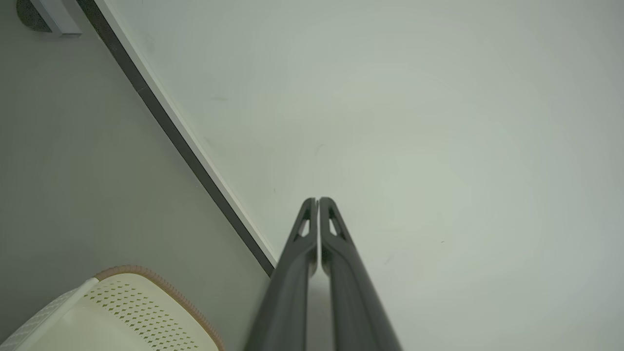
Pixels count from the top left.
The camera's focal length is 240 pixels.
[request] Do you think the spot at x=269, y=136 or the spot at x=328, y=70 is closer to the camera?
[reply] spot at x=328, y=70
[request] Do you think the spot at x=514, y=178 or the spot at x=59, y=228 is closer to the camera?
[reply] spot at x=59, y=228
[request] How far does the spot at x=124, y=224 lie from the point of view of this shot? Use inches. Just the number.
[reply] 18.6
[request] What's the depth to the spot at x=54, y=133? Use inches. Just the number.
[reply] 15.8
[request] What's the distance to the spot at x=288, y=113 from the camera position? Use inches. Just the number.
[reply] 22.7
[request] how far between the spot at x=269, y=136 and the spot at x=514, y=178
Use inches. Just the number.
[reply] 24.5
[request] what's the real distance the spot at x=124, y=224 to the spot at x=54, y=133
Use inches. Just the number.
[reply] 8.1
